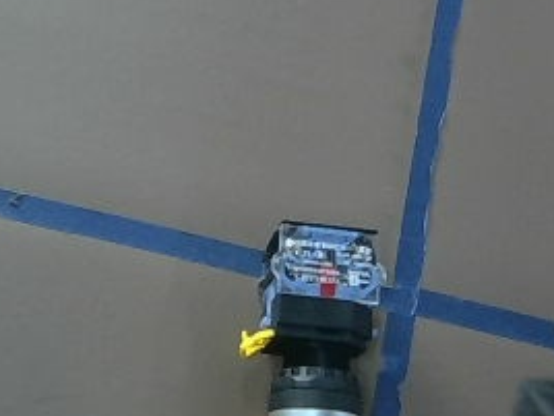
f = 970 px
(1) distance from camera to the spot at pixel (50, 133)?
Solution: Looks like 33.7 centimeters.
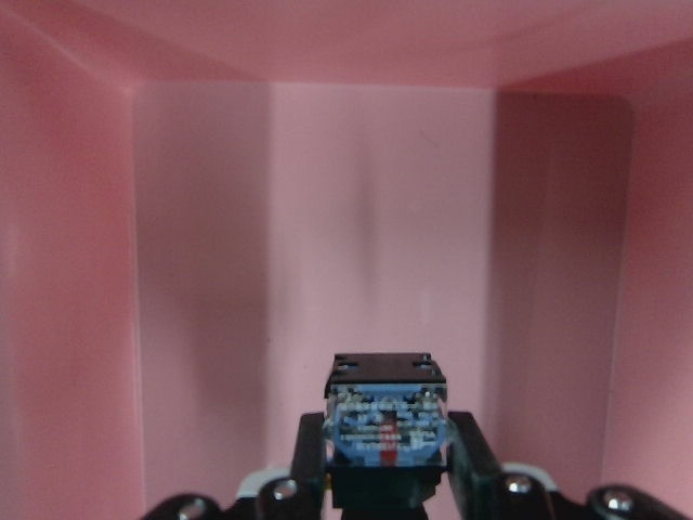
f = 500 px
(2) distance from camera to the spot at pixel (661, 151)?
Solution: Looks like 20.7 centimeters.
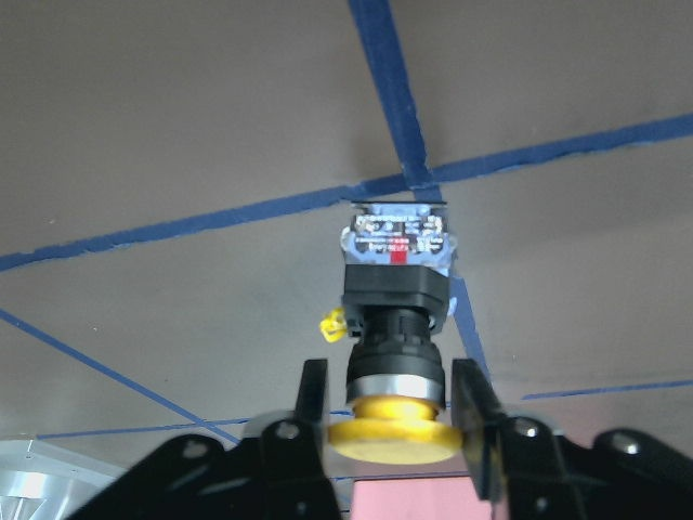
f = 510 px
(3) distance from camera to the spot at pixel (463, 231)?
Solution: Looks like 20.4 centimeters.
